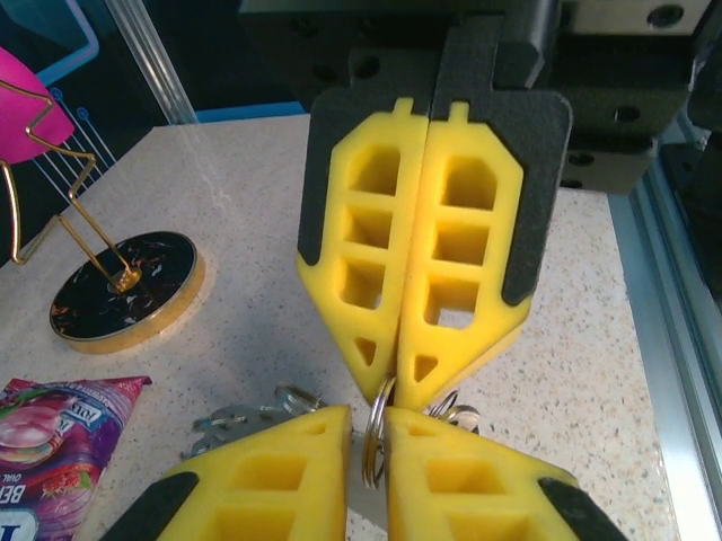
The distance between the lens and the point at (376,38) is 98 mm.
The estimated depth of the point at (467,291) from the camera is 92 mm.
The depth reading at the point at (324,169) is 96 mm.
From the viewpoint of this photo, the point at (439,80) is 87 mm away.
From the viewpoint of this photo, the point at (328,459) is 69 mm away.
